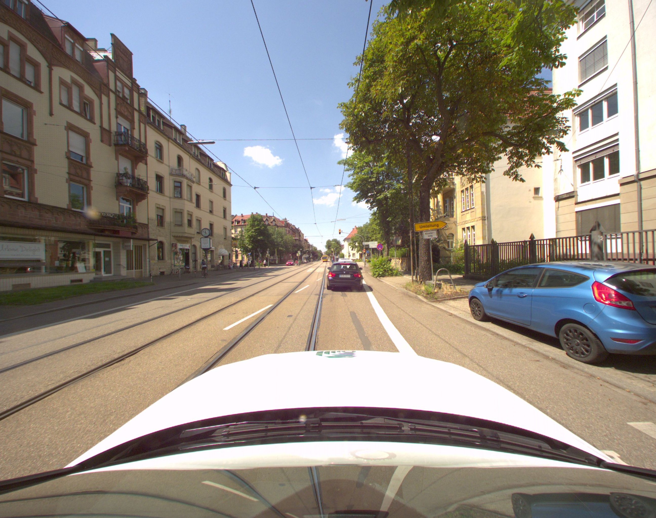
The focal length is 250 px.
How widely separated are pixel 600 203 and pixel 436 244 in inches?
502

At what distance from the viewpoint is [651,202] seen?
35.9 ft

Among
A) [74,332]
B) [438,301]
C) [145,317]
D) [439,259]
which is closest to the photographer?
[74,332]

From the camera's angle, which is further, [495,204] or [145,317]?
[495,204]

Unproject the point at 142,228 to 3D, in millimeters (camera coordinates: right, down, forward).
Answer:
(-17956, -2702, 23124)

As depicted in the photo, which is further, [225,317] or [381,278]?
[381,278]

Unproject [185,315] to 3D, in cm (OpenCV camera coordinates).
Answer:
(-422, 163, 705)

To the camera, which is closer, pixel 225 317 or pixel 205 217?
pixel 225 317

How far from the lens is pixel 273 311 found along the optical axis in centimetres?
724

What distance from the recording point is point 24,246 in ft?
46.1

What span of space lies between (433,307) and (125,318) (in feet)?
30.6

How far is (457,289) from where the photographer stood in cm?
991

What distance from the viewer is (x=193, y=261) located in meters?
32.3

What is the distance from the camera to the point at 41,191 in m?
15.0

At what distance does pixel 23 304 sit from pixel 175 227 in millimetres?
19750

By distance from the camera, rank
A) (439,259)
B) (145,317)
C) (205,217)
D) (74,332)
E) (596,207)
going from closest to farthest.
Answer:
(74,332) → (145,317) → (596,207) → (439,259) → (205,217)

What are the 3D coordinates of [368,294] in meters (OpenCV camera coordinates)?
(1.57, 1.58, 10.71)

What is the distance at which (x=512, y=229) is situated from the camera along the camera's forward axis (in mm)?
22907

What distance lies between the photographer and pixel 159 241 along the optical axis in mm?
25534

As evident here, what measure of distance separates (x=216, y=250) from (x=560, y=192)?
1578 inches

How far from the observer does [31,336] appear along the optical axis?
5576 millimetres

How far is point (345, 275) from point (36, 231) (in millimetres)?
18809

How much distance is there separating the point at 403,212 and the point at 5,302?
2355 cm
